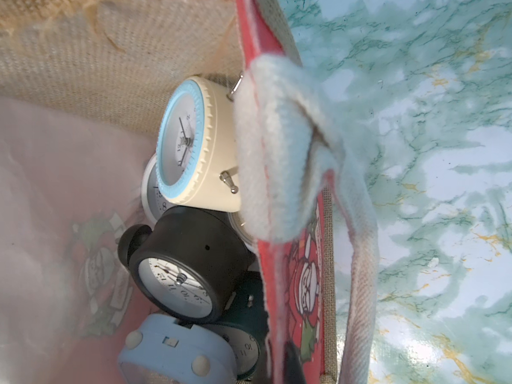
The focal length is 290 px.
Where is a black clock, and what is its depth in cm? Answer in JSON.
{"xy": [189, 260], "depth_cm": 20.8}
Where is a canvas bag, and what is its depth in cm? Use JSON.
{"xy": [81, 31], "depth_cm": 11.2}
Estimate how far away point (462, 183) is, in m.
0.266
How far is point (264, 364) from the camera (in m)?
0.082
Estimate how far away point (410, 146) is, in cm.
27.8
